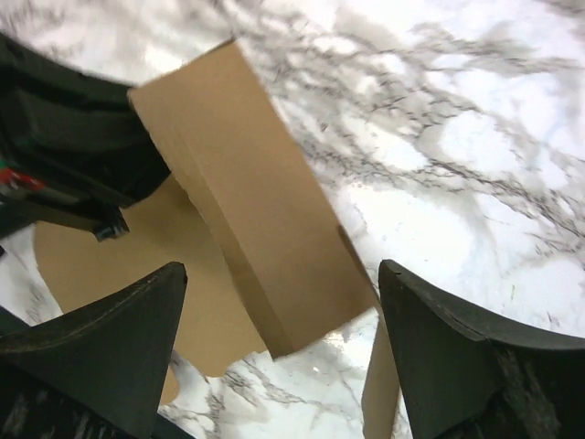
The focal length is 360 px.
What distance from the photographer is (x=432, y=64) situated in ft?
0.902

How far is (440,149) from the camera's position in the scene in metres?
0.280

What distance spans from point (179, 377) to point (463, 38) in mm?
355

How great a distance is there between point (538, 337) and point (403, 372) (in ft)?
0.188

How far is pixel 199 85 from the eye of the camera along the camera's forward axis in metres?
0.170

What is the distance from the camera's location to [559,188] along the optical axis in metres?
0.281

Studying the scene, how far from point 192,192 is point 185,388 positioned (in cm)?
21.1

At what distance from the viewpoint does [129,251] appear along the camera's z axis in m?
0.292

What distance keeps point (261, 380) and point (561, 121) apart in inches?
12.49

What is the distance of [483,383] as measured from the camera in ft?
0.221

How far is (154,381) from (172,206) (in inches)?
7.49

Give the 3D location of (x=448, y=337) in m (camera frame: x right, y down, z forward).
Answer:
(0.036, 0.027, 0.083)

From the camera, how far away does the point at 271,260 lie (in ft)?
0.517

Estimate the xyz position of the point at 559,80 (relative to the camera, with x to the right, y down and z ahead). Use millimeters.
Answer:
(205, -109, 274)

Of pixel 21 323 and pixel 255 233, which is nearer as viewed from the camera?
pixel 255 233

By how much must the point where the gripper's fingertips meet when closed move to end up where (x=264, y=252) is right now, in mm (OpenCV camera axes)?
(-7, -6, 9)

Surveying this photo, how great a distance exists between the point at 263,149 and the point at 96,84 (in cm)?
9.0

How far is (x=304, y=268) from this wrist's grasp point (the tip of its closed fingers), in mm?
13

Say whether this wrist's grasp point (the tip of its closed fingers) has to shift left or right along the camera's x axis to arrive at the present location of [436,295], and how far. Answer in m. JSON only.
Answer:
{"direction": "right", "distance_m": 0.046}

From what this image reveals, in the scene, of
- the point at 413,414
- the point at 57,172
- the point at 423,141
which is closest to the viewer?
the point at 413,414

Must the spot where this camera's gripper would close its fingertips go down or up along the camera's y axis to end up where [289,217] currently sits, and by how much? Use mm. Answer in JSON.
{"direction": "up", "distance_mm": 22}

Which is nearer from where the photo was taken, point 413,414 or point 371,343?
point 413,414

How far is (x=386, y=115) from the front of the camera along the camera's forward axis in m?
0.279

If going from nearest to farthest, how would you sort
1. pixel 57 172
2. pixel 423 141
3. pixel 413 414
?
1. pixel 413 414
2. pixel 57 172
3. pixel 423 141

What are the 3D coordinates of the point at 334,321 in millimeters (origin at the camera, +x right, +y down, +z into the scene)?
(17, 43, 155)

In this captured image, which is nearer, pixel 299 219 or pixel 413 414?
pixel 413 414

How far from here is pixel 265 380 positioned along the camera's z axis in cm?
29.8
